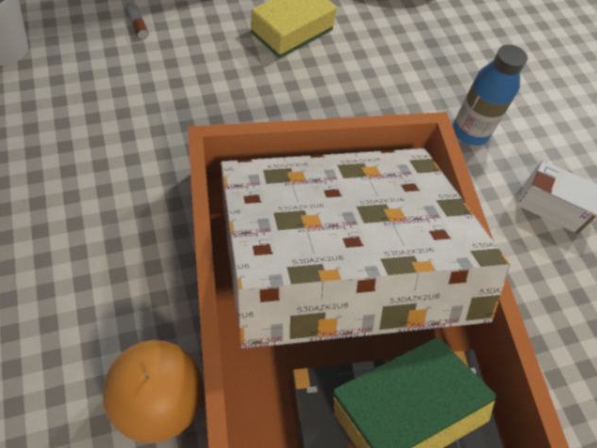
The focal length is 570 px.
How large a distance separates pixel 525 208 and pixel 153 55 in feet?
1.523

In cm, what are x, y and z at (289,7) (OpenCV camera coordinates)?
(-1.1, -26.6, 69.9)

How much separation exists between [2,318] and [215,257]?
0.199 meters

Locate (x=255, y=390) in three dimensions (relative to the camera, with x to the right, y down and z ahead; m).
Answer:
(-0.037, 0.144, 0.490)

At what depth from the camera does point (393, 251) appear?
43.8 cm

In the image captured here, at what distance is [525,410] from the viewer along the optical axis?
452 mm

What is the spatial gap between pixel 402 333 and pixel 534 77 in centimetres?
40.2

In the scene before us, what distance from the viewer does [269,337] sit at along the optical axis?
1.415 feet

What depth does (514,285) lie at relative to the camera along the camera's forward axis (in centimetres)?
57.2

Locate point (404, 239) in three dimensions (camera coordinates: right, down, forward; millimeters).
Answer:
(83, 12, 451)

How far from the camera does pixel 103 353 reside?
0.496 meters

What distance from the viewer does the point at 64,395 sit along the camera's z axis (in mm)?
475

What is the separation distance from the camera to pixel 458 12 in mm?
779

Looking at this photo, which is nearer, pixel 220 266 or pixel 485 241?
pixel 485 241

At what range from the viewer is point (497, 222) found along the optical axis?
1.998 ft

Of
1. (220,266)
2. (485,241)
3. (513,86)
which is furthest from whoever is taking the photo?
(513,86)

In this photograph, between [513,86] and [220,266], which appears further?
[513,86]

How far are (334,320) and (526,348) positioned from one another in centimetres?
15.8

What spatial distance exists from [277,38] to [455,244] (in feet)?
1.196

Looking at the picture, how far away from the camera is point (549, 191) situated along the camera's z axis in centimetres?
58.8

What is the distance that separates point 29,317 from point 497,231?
46.9 cm

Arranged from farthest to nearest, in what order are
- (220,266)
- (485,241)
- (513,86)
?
1. (513,86)
2. (220,266)
3. (485,241)
